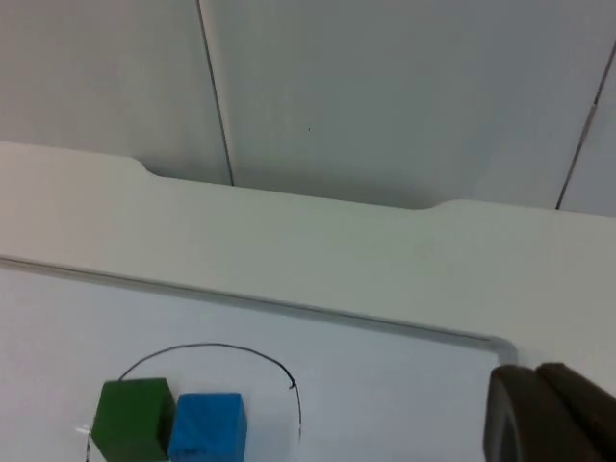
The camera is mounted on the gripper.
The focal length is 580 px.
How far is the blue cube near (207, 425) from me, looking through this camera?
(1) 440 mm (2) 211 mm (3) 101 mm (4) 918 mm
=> (1)
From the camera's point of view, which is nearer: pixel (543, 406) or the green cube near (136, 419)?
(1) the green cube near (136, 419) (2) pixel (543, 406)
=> (2)
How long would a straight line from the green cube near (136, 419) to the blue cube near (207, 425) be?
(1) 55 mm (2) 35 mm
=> (1)
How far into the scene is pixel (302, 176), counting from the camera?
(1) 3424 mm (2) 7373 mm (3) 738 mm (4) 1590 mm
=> (3)
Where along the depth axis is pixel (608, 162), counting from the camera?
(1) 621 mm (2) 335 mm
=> (1)
